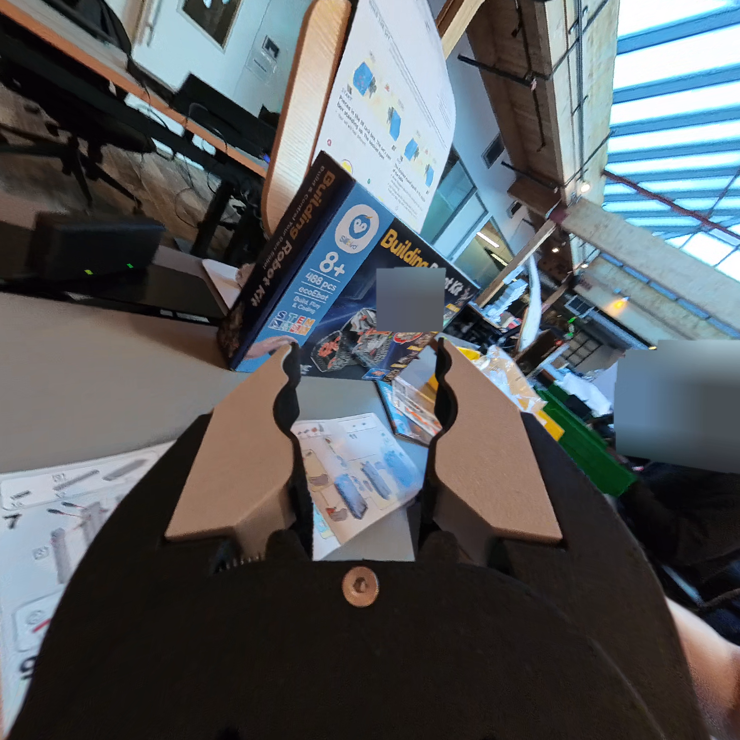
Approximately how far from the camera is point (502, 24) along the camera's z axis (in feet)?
12.06

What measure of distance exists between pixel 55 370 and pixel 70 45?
1313 mm

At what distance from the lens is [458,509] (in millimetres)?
67

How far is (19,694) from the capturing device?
0.12 metres

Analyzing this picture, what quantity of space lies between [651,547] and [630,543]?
4.021 feet

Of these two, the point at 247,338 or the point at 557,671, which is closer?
the point at 557,671

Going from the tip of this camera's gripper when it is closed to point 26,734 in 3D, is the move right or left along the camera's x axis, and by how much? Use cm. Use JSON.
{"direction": "left", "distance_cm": 4.4}

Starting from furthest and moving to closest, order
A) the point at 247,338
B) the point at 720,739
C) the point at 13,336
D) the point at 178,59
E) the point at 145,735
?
the point at 178,59, the point at 720,739, the point at 247,338, the point at 13,336, the point at 145,735

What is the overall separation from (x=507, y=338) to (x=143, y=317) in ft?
15.61

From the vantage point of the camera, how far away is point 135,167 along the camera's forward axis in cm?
252.7

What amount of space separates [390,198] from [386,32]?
0.548 feet

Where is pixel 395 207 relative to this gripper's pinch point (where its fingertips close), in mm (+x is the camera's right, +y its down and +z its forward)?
(40, -238, 329)

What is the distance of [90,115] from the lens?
139.3 cm

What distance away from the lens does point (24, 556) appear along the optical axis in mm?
146

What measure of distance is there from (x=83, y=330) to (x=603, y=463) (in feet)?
3.26

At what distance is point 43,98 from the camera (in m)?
1.36

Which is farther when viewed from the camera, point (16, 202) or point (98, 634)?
point (16, 202)

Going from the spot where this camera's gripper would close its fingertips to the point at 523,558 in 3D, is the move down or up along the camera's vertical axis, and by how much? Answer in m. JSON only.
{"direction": "down", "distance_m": 0.049}

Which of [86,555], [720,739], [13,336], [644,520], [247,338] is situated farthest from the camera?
[644,520]

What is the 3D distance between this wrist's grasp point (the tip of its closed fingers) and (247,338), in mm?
203

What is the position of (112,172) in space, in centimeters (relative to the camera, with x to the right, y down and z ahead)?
(-183.3, -140.2, 220.8)

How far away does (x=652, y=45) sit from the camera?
371.8cm

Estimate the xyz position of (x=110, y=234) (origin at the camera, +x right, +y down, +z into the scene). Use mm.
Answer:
(-247, -128, 294)

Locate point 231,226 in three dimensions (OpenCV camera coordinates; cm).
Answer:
(-111.7, -115.1, 249.6)

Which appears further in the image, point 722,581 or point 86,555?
point 722,581

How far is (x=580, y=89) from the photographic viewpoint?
12.525 feet

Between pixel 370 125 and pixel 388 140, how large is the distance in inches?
1.64
